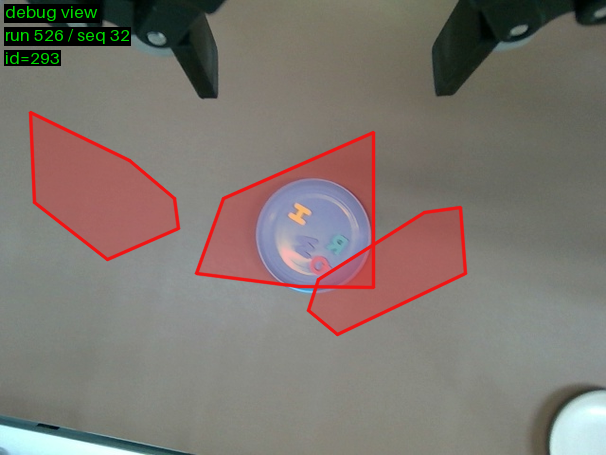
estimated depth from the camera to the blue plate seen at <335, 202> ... 65.4 cm
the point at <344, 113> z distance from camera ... 67.5 cm
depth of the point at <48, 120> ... 67.3 cm
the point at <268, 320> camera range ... 64.3 cm
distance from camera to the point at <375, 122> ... 67.4 cm
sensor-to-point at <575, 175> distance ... 66.7 cm
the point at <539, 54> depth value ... 68.6 cm
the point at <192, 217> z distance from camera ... 65.8 cm
